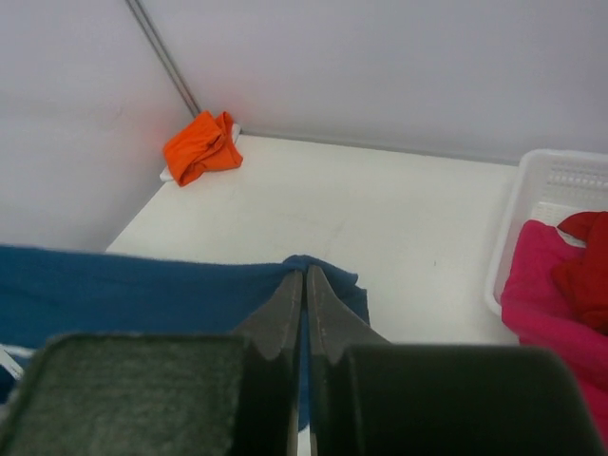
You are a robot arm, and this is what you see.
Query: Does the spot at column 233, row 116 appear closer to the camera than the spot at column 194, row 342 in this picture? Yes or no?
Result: no
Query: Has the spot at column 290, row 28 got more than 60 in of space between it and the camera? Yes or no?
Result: no
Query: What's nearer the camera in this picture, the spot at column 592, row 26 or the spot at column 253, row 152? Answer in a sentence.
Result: The spot at column 592, row 26 is in front.
